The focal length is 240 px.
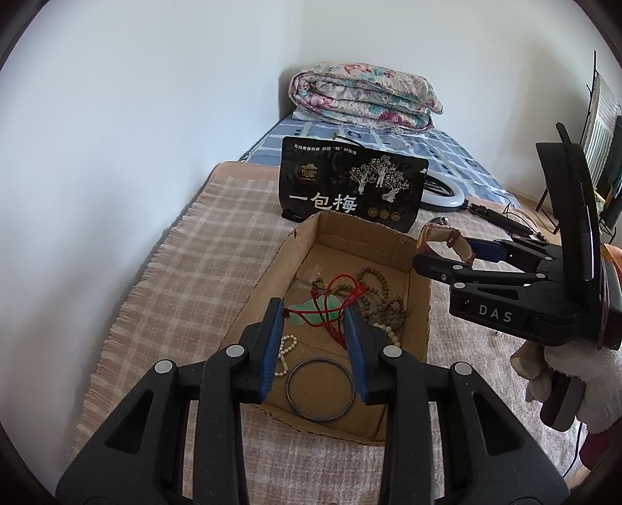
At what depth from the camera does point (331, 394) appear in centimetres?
20.7

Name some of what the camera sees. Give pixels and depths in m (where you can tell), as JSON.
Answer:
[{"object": "open cardboard box", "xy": [268, 272], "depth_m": 0.252}, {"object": "dark bangle", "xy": [319, 389]}, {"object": "green jade pendant", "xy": [311, 312], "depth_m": 0.271}, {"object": "plaid blanket", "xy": [202, 248], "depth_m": 0.347}]

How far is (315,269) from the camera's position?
32.8 centimetres

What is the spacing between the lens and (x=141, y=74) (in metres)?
0.211

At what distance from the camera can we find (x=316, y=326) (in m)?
0.266

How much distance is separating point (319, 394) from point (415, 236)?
323 millimetres

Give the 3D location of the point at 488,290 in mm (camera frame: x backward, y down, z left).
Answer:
(-109, 26, -102)

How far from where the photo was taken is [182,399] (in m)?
0.058

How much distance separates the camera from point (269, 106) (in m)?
0.840

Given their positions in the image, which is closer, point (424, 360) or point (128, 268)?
point (424, 360)

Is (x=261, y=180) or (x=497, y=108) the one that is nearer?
(x=261, y=180)

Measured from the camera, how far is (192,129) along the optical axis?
39.6cm

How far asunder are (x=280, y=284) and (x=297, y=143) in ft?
0.699

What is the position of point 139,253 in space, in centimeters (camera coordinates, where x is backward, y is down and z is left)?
(-30.7, 1.4, 27.3)

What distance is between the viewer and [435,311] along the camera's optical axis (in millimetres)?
294

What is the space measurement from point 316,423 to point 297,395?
3.6cm

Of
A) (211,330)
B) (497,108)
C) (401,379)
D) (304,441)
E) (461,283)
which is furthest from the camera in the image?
(497,108)
